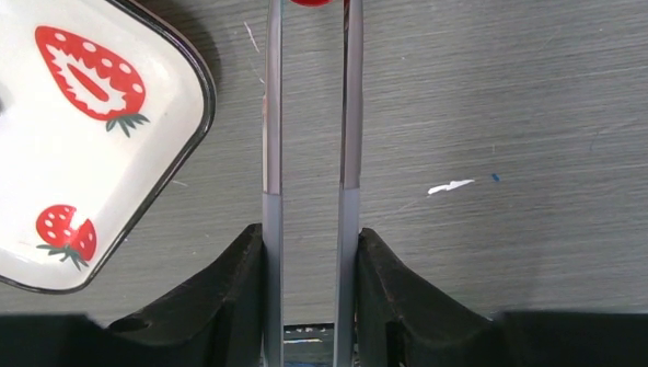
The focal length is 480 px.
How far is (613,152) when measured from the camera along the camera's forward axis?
10.79 inches

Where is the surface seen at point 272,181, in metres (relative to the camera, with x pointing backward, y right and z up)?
(-0.129, -0.014, 0.001)

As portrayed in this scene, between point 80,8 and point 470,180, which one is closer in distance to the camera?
point 80,8

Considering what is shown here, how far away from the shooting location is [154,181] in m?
0.28

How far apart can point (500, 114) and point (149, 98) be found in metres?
0.19

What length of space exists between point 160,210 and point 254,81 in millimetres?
126

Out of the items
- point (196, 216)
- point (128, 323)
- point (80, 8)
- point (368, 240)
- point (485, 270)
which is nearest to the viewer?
point (128, 323)

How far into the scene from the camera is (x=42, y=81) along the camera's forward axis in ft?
0.81

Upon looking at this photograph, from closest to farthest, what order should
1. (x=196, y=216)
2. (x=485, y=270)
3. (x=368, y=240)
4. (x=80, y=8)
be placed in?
(x=368, y=240) < (x=80, y=8) < (x=196, y=216) < (x=485, y=270)

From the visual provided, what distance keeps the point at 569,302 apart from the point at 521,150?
0.576 feet

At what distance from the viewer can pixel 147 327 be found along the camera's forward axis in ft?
0.23

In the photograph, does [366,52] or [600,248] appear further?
[600,248]

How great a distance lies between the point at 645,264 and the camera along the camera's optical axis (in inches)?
13.57

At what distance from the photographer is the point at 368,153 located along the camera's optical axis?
0.28 m

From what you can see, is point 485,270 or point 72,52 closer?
point 72,52

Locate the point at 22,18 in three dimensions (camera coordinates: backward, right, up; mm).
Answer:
(-222, -144, 79)

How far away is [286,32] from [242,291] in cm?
16.6

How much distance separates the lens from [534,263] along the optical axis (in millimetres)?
347

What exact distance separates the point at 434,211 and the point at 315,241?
0.278ft

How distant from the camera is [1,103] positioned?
25.7cm

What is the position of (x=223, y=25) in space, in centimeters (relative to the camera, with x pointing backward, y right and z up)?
(-22.6, -4.8, 7.6)

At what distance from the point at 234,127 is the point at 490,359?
0.802 feet

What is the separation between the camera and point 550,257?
34.3 cm
